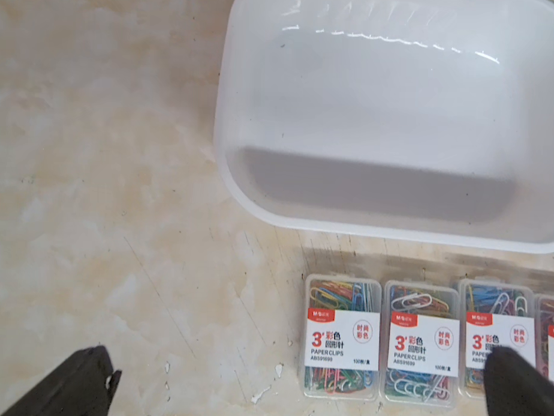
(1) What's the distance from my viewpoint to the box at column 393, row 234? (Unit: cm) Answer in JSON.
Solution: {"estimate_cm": 26.5}
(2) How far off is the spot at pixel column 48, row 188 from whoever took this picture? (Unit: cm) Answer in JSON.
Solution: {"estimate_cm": 28.8}
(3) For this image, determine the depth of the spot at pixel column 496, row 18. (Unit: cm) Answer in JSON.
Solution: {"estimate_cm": 27.5}
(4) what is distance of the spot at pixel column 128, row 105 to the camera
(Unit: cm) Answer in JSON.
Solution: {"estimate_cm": 29.4}
